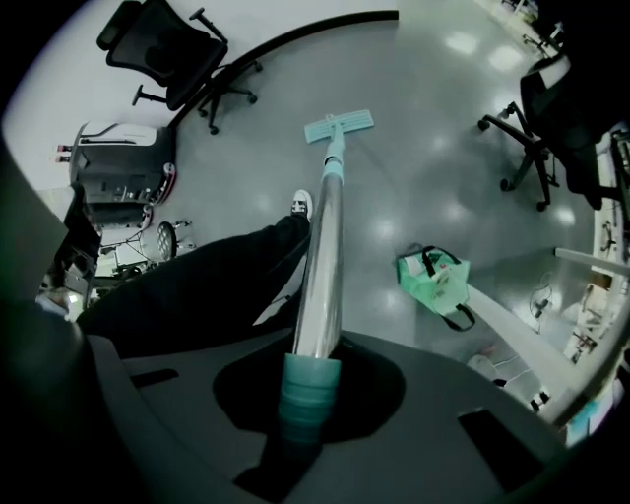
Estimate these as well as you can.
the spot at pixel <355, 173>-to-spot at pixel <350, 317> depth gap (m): 0.141
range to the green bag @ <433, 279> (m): 0.452
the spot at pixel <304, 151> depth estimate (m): 0.736
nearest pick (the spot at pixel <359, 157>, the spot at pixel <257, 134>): spot at pixel <359, 157>
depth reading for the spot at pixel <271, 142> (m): 0.777
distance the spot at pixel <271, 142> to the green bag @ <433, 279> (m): 1.099
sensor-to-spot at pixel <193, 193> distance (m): 1.042
